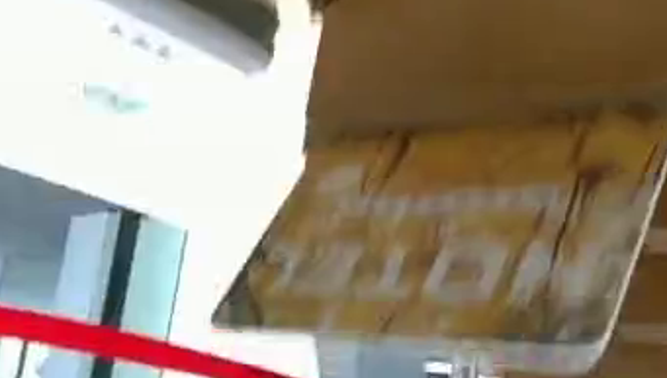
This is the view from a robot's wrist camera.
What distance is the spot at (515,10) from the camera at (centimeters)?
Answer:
Maybe 11.5 cm.
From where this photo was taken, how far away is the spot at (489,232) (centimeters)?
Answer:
Depth: 9.9 cm.
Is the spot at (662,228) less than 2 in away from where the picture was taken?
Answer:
no
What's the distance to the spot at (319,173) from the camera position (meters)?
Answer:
The camera is 0.126 m from the spot at (319,173).
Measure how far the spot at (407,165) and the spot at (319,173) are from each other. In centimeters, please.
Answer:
Estimated: 1.5 cm.
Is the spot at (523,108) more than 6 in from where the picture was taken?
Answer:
no
